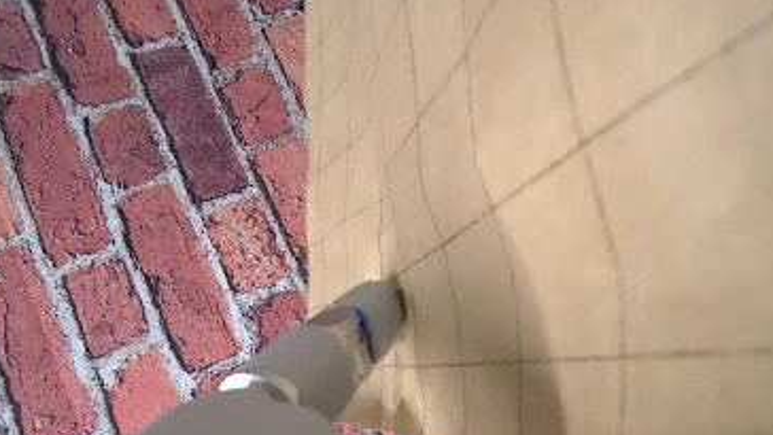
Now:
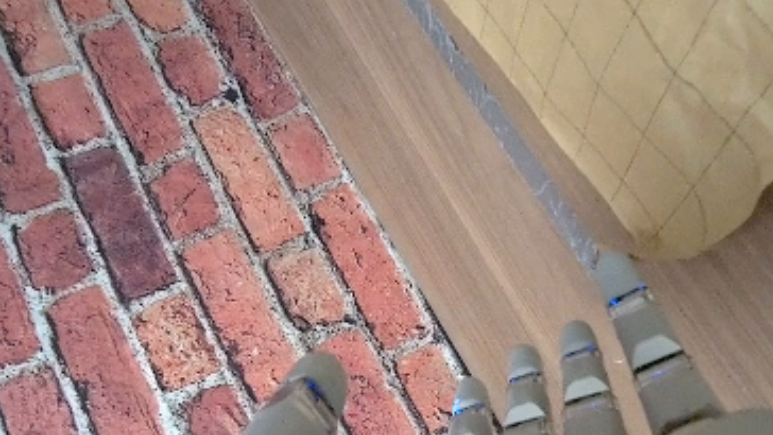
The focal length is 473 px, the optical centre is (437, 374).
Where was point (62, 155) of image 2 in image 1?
[133, 52]
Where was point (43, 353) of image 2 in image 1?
[115, 246]
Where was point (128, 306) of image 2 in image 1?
[200, 207]
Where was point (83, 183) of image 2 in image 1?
[155, 82]
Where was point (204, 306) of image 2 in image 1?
[276, 212]
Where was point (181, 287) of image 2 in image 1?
[253, 192]
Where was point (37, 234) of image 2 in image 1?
[109, 128]
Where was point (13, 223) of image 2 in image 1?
[85, 116]
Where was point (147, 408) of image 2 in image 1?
[218, 308]
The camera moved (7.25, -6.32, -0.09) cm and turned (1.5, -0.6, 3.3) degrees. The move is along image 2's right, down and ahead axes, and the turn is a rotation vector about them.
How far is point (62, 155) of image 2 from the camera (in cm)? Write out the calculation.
In image 1: (133, 52)
Lens distortion: small, but non-square pixels can throw off triangulation
Depth ≈ 50.8 cm
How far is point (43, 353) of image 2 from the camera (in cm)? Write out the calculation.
In image 1: (115, 246)
Lens distortion: small, but non-square pixels can throw off triangulation
Depth ≈ 45.4 cm
